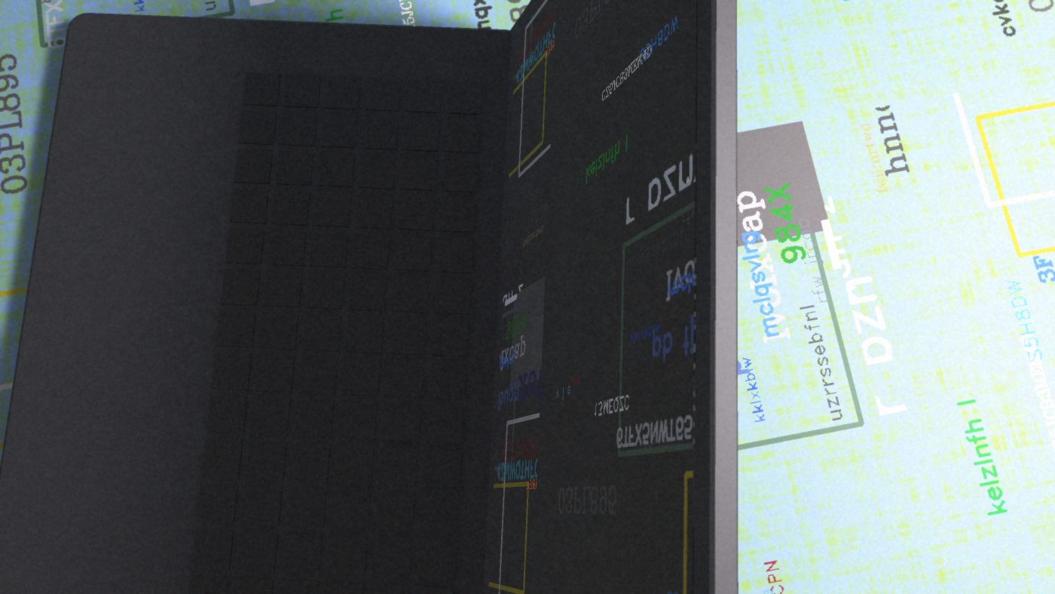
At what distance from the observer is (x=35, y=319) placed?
17.62 inches

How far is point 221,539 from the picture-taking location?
0.426 m

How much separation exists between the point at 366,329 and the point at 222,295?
6.6 centimetres

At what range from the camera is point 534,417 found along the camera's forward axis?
38.3 centimetres

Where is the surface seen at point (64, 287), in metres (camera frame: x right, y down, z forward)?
(-0.207, -0.004, 0.451)

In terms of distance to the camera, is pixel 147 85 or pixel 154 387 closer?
pixel 154 387

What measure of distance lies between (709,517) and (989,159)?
31.1 cm

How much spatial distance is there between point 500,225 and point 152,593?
0.710 feet

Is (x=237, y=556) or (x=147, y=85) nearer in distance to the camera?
(x=237, y=556)

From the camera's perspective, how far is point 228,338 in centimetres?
44.5

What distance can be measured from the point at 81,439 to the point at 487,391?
177 mm

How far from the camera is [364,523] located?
0.428 metres

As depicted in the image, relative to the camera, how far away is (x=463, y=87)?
471 millimetres

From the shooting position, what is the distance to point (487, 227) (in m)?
0.457

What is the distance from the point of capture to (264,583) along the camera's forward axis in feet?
1.386

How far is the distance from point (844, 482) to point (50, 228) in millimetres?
374

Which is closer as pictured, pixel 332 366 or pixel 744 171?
pixel 332 366

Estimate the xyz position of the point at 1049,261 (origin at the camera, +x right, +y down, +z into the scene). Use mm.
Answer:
(242, -17, 467)

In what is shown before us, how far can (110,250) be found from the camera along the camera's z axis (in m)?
0.455

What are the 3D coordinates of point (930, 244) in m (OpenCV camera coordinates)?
(0.187, -0.024, 0.468)

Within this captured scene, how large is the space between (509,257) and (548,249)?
0.172ft
